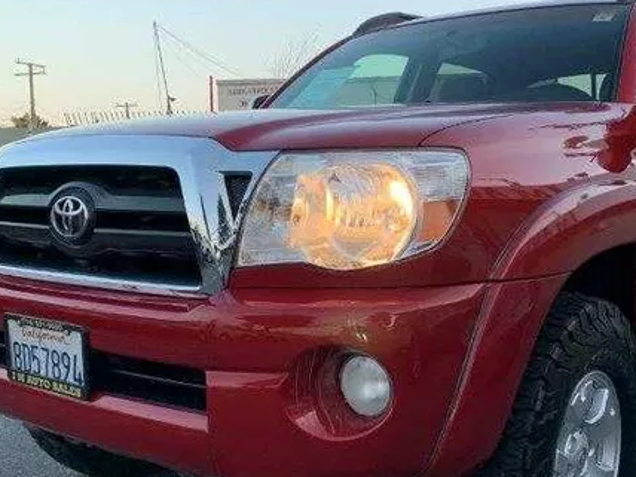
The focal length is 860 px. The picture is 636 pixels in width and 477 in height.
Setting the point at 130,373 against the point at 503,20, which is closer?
the point at 130,373

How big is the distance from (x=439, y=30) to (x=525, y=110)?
135cm

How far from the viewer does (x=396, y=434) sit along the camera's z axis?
1733mm

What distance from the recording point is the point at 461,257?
178 centimetres

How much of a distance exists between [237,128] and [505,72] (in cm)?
140

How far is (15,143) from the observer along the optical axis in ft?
8.33

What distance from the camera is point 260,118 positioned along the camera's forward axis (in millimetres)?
2230

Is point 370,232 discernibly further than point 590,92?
No

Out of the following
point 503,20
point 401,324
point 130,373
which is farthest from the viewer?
point 503,20

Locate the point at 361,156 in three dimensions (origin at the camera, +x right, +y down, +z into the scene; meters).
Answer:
(0.09, -0.17, 1.83)

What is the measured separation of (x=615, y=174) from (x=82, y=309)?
142 cm

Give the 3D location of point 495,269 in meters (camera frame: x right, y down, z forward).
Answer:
(0.38, 0.07, 1.82)

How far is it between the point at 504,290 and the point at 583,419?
0.61 m

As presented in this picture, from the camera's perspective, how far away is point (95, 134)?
7.39ft

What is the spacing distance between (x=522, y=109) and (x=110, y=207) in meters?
1.09

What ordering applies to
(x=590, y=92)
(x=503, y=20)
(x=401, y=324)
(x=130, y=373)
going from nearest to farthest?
(x=401, y=324) → (x=130, y=373) → (x=590, y=92) → (x=503, y=20)

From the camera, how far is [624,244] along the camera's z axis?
2290 millimetres

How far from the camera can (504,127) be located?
201 centimetres

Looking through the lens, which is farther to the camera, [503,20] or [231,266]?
[503,20]

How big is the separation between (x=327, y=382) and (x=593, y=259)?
890 millimetres

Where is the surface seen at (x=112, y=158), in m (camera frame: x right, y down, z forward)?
(-0.49, -0.19, 2.08)

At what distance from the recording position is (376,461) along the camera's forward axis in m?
1.75

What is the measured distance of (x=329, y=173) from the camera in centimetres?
183
